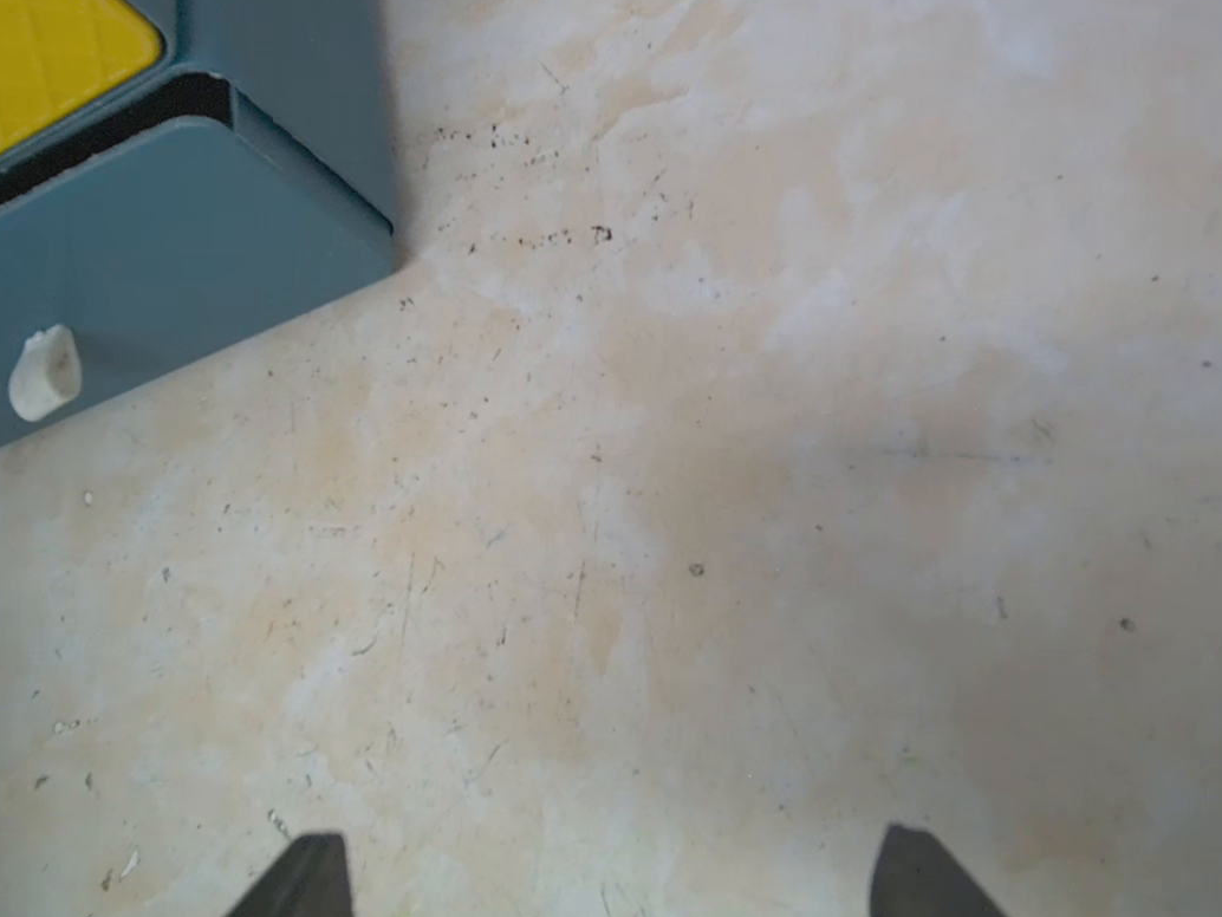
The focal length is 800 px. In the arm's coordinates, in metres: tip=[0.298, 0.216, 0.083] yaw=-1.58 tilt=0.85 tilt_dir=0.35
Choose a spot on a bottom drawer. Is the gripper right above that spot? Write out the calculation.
Bottom drawer: pixel (37, 309)
Where the gripper would land: (754, 773)
Error right in the image ~ -0.172 m
Error up in the image ~ 0.099 m
Image right, in the arm's axes = (cos(yaw), sin(yaw)) = (cos(-1.58), sin(-1.58)) = (-0.009, -1.000)
Image up, in the arm's axes = (-sin(yaw), cos(yaw)) = (1.000, -0.009)
Move = error right * image right + error up * image up = -0.172 * (-0.009, -1.000) + 0.099 * (1.000, -0.009) = (0.101, 0.171) m
New position = tip + move = (0.298, 0.216) + (0.101, 0.171) = (0.399, 0.387) m
Length of the move = sqrt(0.101**2 + 0.171**2) = 0.199 m
Lined up (within 0.02 m)? 0.199 >= 0.02, so no
